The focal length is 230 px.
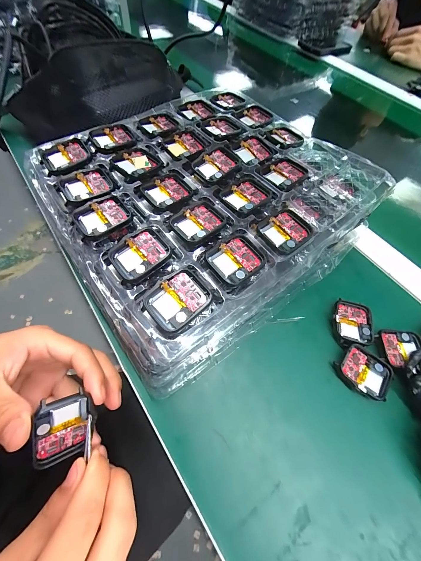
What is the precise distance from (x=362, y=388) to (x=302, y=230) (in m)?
0.149

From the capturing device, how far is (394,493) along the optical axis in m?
0.186

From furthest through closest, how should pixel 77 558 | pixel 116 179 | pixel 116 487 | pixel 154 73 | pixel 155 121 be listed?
pixel 154 73, pixel 155 121, pixel 116 179, pixel 116 487, pixel 77 558

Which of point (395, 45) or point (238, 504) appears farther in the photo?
point (395, 45)

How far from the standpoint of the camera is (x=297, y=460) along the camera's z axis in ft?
0.635

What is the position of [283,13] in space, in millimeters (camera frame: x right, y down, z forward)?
(191, -700, 591)

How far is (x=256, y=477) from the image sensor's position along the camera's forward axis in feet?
0.610

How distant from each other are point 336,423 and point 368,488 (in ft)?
0.148

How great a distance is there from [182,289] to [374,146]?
1198mm

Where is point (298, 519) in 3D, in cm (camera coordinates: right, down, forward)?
(6.5, 17.5, 17.6)

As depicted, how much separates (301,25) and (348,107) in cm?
31.7

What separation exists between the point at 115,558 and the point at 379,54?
1192 millimetres

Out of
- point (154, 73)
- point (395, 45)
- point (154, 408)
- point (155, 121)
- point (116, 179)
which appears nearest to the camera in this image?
point (154, 408)

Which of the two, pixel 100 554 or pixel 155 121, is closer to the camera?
pixel 100 554

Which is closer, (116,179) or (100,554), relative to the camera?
(100,554)

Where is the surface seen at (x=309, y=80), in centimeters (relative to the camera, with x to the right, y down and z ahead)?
(34.9, -70.4, 79.9)

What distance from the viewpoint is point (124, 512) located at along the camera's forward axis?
0.148 m

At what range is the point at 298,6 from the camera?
59.1cm

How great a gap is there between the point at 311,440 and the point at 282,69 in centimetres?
92.8

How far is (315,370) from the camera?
226mm

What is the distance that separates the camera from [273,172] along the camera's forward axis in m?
0.247

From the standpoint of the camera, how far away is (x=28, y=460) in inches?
10.90

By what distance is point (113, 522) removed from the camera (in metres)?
0.143
